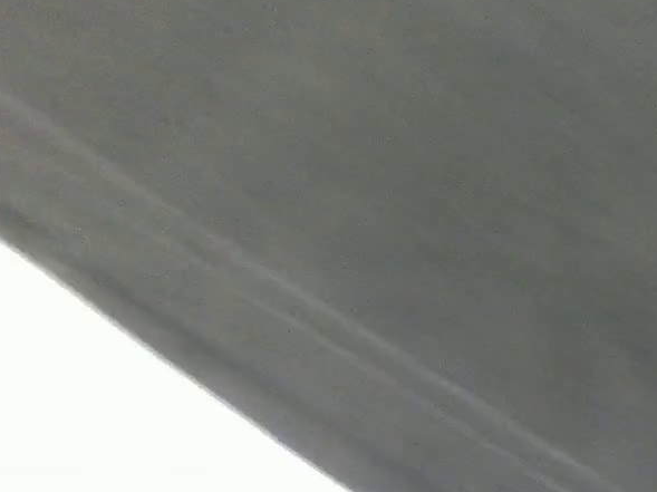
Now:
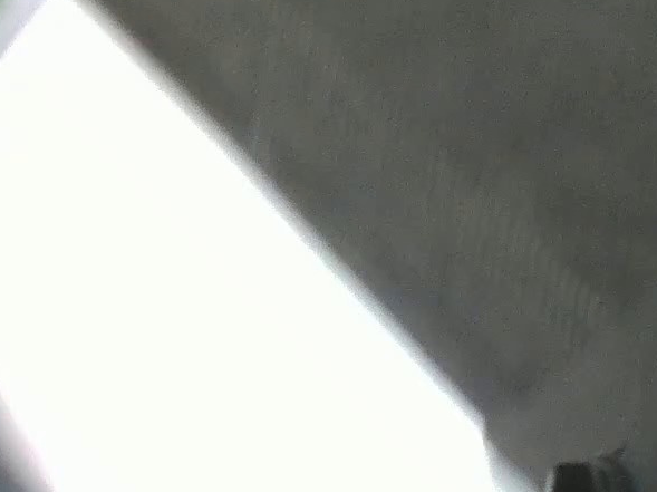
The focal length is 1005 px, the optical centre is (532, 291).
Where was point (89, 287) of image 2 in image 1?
out of view
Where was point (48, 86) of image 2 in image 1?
out of view
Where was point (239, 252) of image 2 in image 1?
[63, 370]
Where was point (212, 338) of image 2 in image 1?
[58, 452]
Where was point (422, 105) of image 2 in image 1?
[187, 203]
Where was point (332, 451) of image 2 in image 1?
out of view
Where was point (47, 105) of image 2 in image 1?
out of view
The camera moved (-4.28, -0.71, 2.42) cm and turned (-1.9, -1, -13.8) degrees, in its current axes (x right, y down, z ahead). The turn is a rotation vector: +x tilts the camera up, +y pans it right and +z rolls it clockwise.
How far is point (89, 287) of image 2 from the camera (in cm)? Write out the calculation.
Same point in image 1: out of view, so can't triangulate
Depth by eye ≈ 21.6 cm
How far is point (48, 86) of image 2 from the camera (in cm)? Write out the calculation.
Same point in image 1: out of view, so can't triangulate
Depth by eye ≈ 21.5 cm
